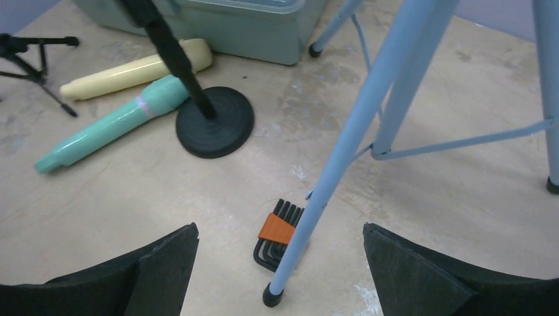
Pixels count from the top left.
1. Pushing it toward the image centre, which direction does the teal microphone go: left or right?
right
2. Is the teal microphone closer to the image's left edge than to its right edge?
yes
